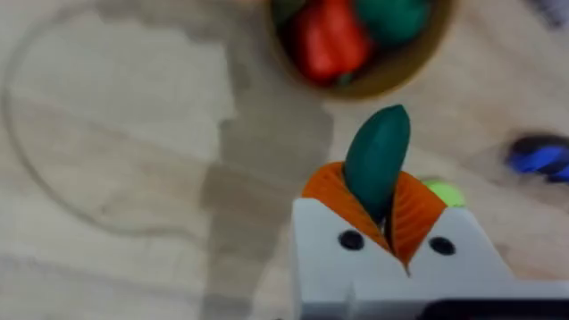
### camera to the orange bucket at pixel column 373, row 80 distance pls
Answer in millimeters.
Approx. 267 mm.

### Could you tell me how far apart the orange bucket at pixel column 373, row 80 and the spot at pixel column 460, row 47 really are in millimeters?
Approx. 152 mm.

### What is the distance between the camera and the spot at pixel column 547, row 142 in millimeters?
Approx. 422 mm.

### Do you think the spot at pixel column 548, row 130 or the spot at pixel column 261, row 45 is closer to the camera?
The spot at pixel column 261, row 45.

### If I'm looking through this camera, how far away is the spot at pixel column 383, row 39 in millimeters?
Approx. 248 mm.

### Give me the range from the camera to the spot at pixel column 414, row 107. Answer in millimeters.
Approx. 360 mm.

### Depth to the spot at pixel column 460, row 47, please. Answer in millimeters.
Approx. 350 mm.

